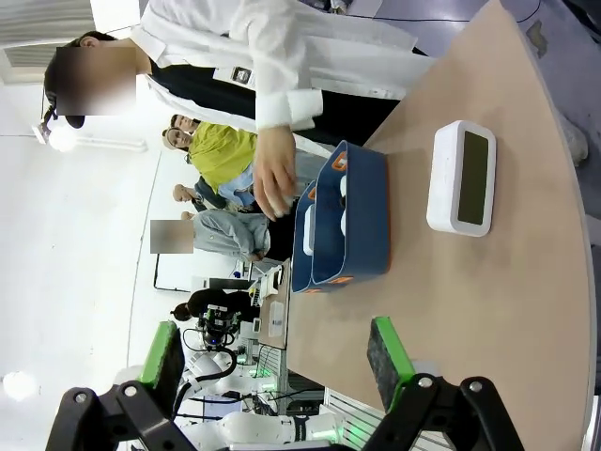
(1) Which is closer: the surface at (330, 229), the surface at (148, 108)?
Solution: The surface at (330, 229).
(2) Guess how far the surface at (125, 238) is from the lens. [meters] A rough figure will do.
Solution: 4.3 m.
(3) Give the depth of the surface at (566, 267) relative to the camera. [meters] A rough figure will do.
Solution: 0.3 m.
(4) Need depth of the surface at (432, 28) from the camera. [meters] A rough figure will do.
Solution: 1.8 m.
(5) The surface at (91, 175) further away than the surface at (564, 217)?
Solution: Yes.
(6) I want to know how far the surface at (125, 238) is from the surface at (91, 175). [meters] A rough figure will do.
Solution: 1.1 m.
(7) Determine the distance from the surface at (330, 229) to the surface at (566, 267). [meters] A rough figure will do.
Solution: 0.6 m.
